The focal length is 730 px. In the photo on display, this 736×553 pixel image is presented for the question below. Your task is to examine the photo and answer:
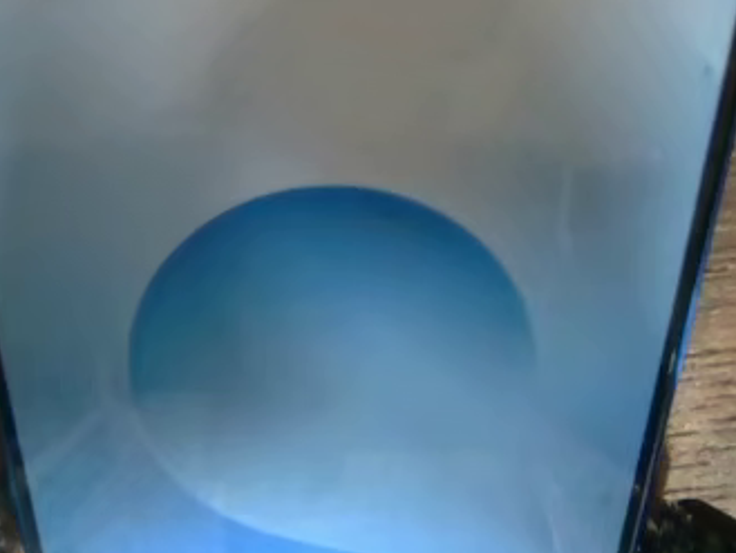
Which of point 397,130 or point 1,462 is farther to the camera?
point 1,462

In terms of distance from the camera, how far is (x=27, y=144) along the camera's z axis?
2.65 inches

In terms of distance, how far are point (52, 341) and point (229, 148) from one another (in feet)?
0.095

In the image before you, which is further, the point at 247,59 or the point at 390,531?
the point at 390,531

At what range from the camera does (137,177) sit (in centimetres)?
6.9

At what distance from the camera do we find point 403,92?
0.220 feet

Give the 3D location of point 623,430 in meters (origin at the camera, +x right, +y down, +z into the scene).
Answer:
(0.029, 0.018, 0.085)

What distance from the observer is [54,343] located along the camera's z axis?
76 mm

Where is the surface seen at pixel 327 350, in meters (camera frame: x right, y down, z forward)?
(-0.004, 0.008, 0.078)

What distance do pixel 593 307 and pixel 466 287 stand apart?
14 millimetres

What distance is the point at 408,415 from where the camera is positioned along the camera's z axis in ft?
0.268

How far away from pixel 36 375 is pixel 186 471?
0.79 inches

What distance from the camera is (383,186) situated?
0.232 ft

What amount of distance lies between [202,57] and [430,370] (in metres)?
0.040

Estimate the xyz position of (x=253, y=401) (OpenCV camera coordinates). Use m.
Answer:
(-0.013, 0.014, 0.080)

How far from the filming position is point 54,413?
80 mm

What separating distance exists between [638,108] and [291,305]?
0.039 meters

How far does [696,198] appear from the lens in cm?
7.4

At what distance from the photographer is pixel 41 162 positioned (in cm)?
6.8

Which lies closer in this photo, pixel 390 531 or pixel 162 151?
pixel 162 151
